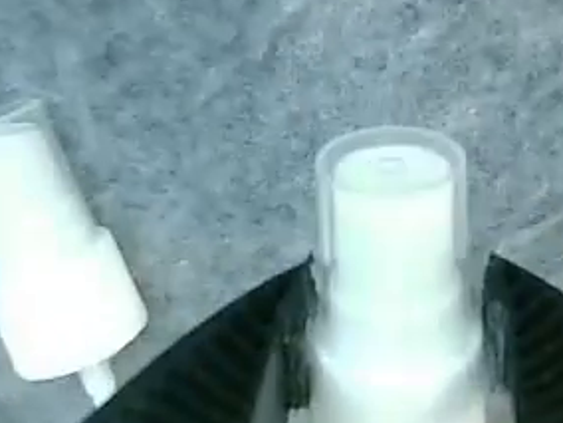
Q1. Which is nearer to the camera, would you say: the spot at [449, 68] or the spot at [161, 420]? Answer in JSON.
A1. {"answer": "spot at [161, 420]"}

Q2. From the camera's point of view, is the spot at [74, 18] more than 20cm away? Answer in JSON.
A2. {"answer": false}

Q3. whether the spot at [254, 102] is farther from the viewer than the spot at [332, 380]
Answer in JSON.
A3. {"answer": true}

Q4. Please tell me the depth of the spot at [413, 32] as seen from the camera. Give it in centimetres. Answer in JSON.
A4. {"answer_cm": 13.5}

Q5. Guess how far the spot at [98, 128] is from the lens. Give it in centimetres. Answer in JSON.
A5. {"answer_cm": 14.9}

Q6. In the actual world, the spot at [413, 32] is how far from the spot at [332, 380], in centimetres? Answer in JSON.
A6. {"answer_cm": 5.3}

